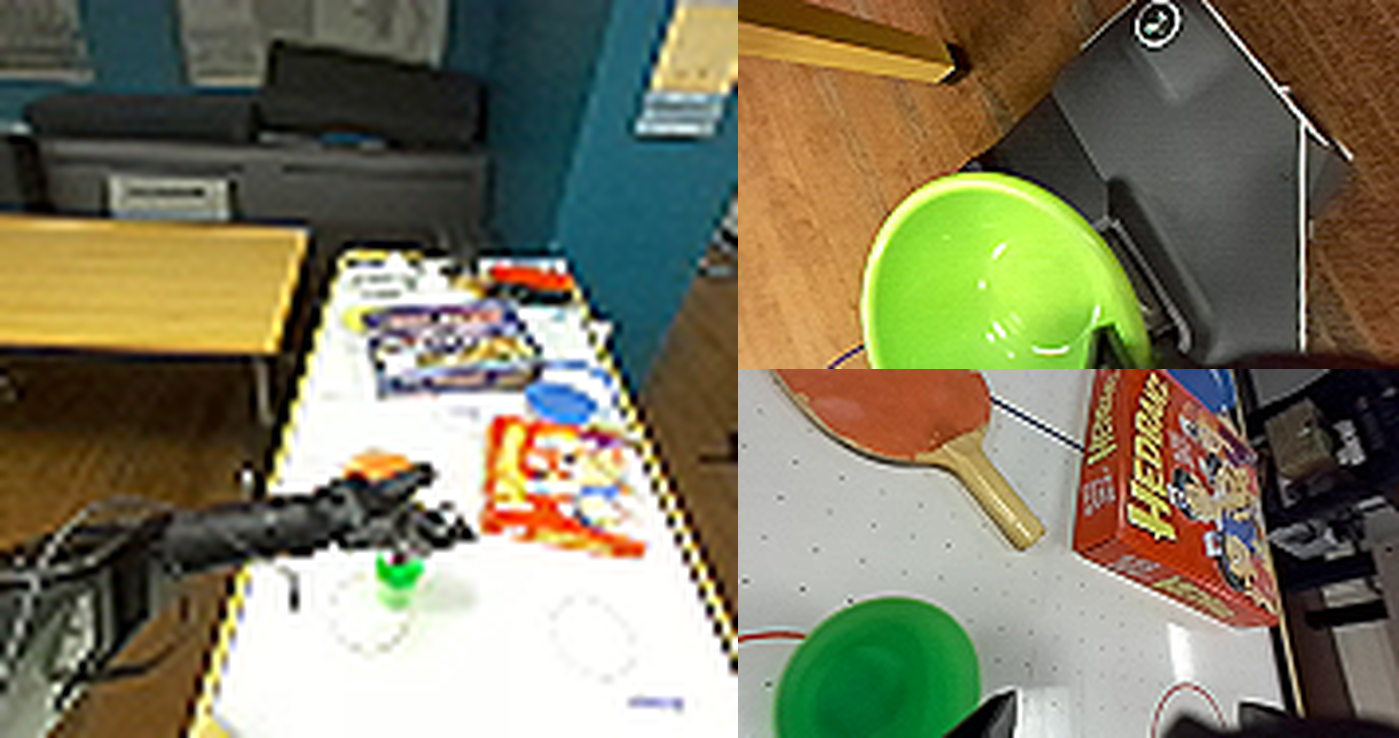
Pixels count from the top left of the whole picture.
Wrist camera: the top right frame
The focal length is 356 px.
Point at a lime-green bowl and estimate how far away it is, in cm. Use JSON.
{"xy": [1000, 277], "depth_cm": 16.4}
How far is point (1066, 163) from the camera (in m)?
0.54
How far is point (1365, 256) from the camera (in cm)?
57.9
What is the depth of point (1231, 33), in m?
0.39
